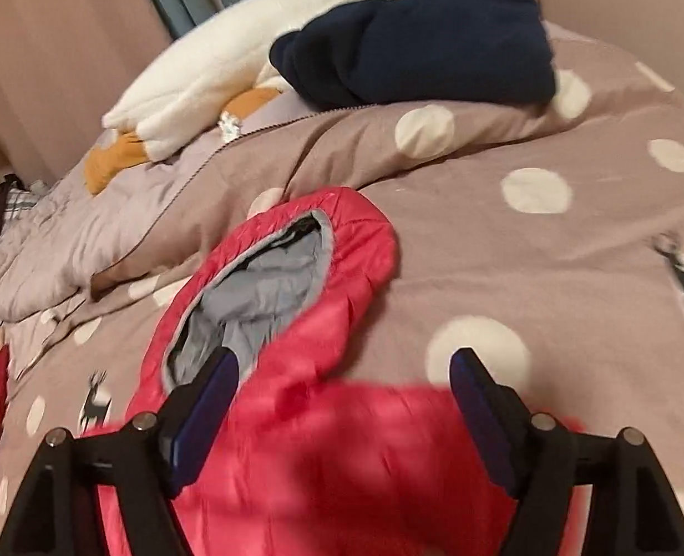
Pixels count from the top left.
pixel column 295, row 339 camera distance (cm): 22
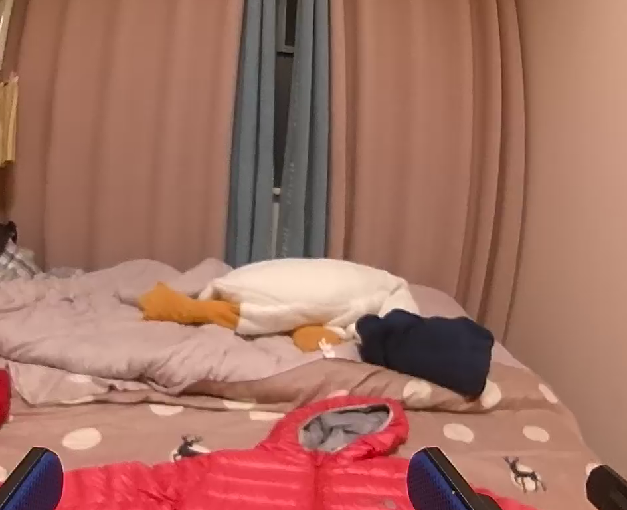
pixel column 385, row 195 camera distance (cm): 166
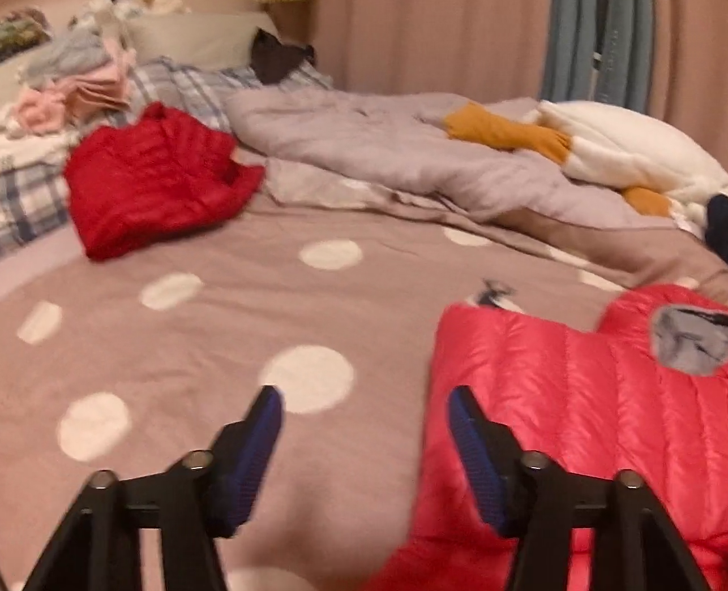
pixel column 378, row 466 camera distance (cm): 21
